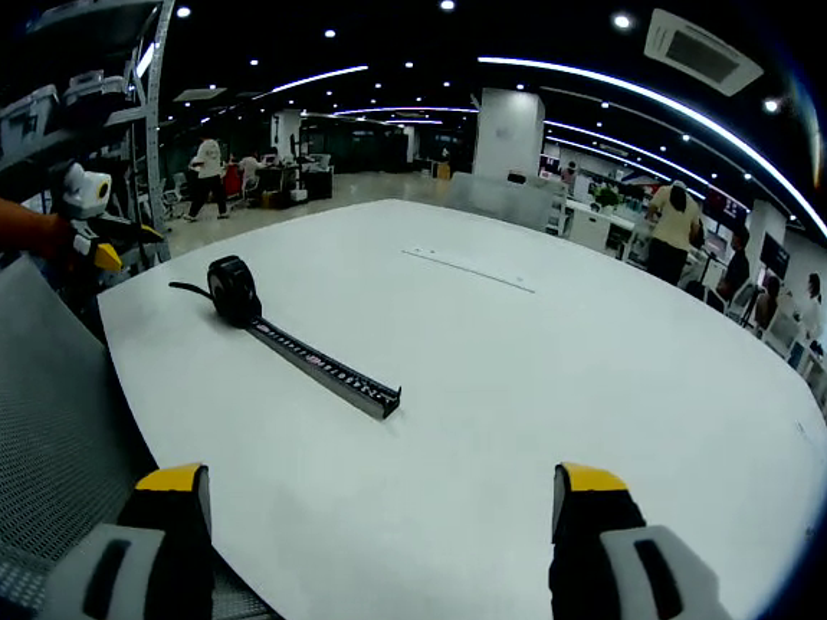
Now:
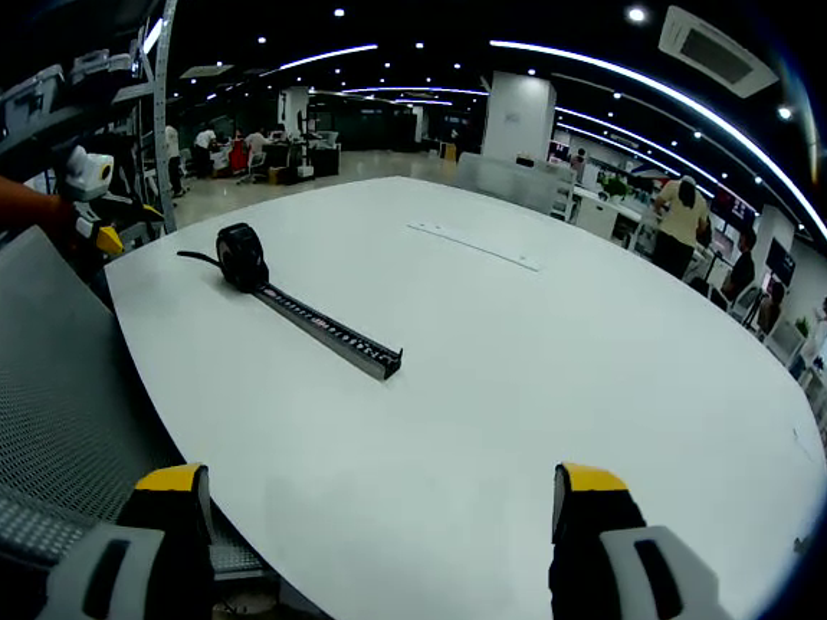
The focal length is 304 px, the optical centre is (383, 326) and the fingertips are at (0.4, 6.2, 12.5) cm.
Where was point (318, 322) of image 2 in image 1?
[313, 360]
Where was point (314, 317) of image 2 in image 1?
[308, 354]
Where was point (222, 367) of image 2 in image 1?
[215, 406]
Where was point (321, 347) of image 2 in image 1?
[317, 385]
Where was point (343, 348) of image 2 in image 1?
[339, 387]
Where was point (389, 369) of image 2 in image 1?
[388, 408]
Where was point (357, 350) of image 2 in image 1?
[354, 388]
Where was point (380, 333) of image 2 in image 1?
[377, 370]
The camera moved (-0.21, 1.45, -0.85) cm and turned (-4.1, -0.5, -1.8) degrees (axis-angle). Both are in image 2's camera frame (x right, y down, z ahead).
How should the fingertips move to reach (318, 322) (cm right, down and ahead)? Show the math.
In image 1: (313, 360)
Lens distortion: small
Corrected for the turn = (313, 360) rotated by (4.1, 0.5, 1.8) degrees = (315, 336)
Parallax in y = 336 − 322 = 14 px
Pixels from centre = 336 − 326 = 10 px
Depth = (focal length × move down − pixels from centre × move ahead) ÷ parallax = (304 × 1.45 − 10 × (-0.85)) ÷ 14 = (440.8 − (-8.5)) ÷ 14 = 449.3 ÷ 14 = 32.1 cm
Right of the camera = (x − centre x) × depth ÷ focal length = (318 − 383) × 32.1 ÷ 304 = -6.9 cm
Down from the camera = (y − centre y) × depth ÷ focal length = (322 − 326) × 32.1 ÷ 304 = -0.4 cm
From the fingertips = (right, down, depth) − fingertips = (-6.9, -0.4, 32.1) − (0.4, 6.2, 12.5) = (-7.3, -6.6, 19.6) cm
Would closing now pinch that exact spot? no
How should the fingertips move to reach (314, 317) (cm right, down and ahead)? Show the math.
In image 1: (308, 354)
Lens distortion: too large to triangulate
Estimated depth ≈ 34.1 cm
Right of the camera ≈ -7.9 cm
Down from the camera ≈ -1.0 cm
From the fingertips = (right, down, depth) − fingertips = (-7.9, -1.0, 34.1) − (0.4, 6.2, 12.5) = (-8.3, -7.2, 21.6) cm
Would closing now pinch that exact spot? no
